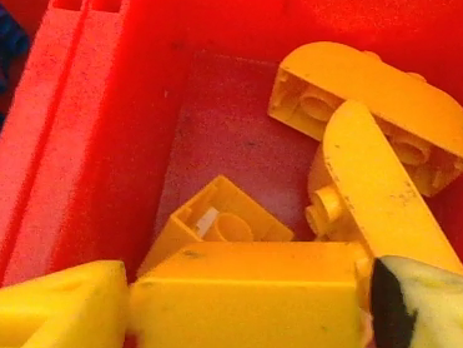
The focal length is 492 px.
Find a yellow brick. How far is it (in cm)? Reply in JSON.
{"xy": [245, 327], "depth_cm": 8.3}
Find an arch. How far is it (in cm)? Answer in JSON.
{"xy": [376, 102], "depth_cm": 14.8}
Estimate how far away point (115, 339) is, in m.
0.092
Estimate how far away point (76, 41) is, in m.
0.111
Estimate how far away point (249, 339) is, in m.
0.083
